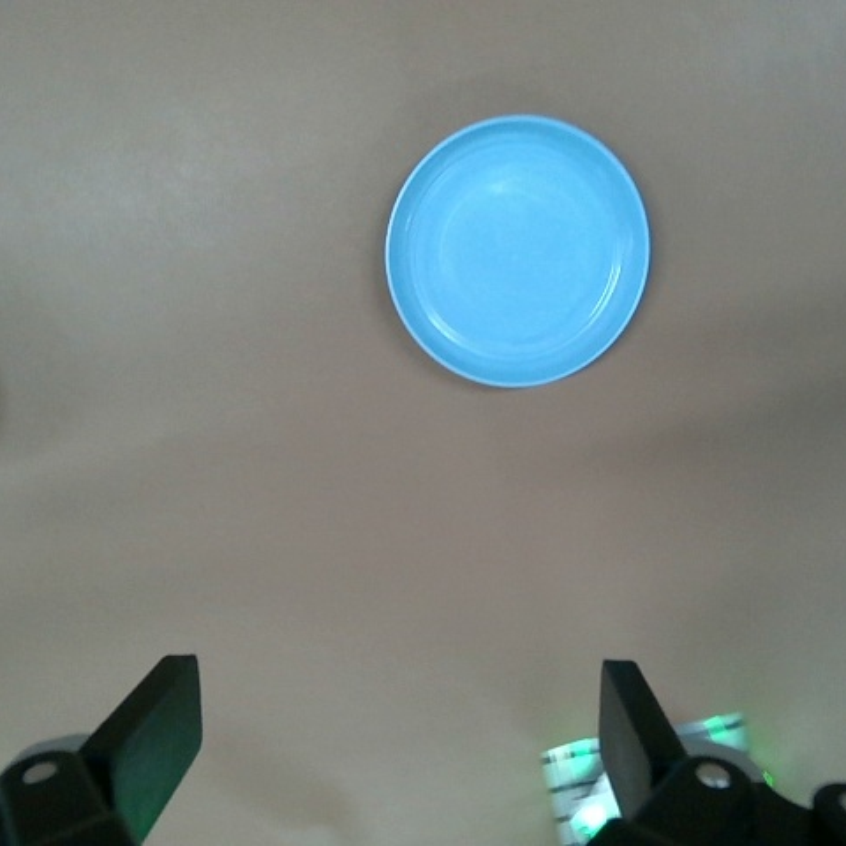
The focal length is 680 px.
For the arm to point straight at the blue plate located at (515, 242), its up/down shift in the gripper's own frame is 6 inches up.
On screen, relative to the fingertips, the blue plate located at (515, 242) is higher.
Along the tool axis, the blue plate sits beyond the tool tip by 15 inches.
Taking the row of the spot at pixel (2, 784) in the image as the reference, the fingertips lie above it.
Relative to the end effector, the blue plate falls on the right.
